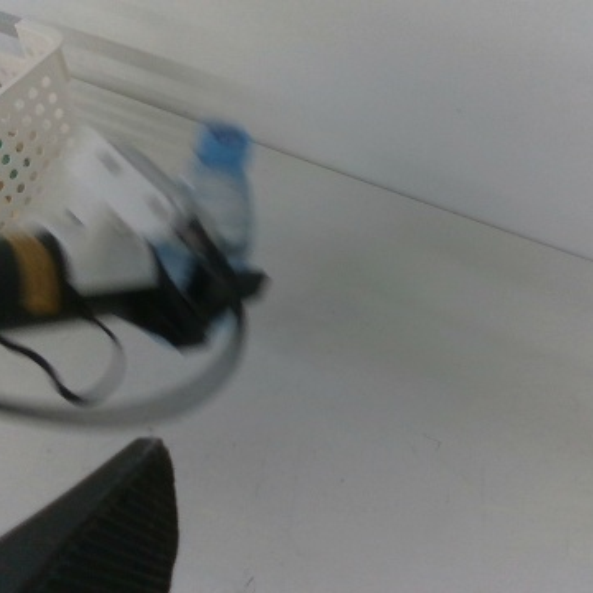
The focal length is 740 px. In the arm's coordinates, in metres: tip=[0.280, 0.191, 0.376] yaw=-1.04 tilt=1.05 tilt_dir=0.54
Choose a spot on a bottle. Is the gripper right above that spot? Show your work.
Bottle: pixel (219, 183)
Going straight down, the gripper lands: below the image
Error right in the image ≈ -0.098 m
Error up in the image ≈ 0.289 m
Image right, in the arm's axes = (cos(yaw), sin(yaw)) = (cos(-1.04), sin(-1.04)) = (0.506, -0.862)
Image up, in the arm's axes = (-sin(yaw), cos(yaw)) = (0.862, 0.506)
Move = error right · image right + error up · image up = -0.098 · (0.506, -0.862) + 0.289 · (0.862, 0.506) = (0.200, 0.231) m
Target = tip + move = (0.280, 0.191) + (0.200, 0.231) = (0.480, 0.422) m
Length of the move = √(0.200² + 0.231²) = 0.306 m
Lined up (within 0.02 m)? 0.306 ≥ 0.02, so no
